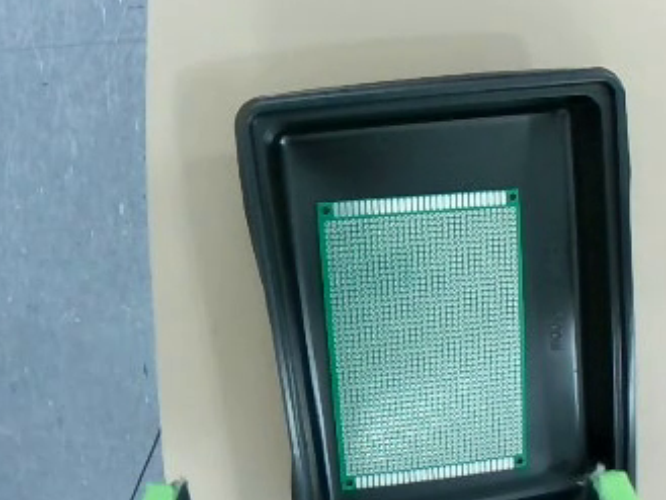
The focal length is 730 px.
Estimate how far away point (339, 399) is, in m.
0.287
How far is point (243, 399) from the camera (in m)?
0.284
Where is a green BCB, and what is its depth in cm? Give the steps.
Position in the image: (426, 341)
Opposite edges: (417, 197), (437, 478)
Size in the image = √((437 − 417)² + (478 − 197)²) = 282 px
Actual size ≈ 11.8 cm
Distance from the camera = focal length × actual size ÷ size in the image = 730 × 11.8 ÷ 282 = 30.5 cm
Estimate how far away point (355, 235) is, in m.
0.276
